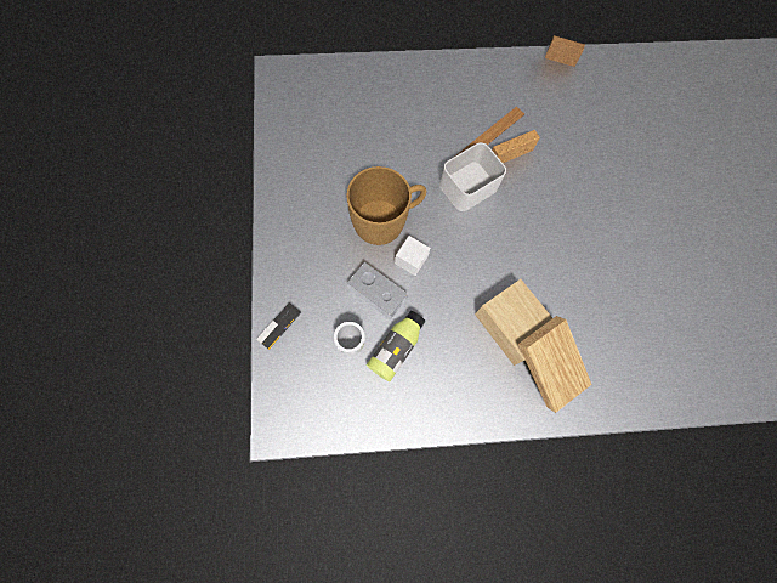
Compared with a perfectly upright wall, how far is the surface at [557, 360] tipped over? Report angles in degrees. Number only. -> 55
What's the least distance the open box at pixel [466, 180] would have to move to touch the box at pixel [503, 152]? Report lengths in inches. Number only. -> 0.6
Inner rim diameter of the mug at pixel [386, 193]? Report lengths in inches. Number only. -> 3.6
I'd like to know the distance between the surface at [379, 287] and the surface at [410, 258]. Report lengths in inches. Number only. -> 2.7
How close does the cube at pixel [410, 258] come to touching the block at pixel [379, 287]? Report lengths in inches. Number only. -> 1.4
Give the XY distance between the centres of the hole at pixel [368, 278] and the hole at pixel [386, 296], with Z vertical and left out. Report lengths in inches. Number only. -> 1.6
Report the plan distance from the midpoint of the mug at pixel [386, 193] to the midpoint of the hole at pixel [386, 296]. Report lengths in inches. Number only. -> 5.6
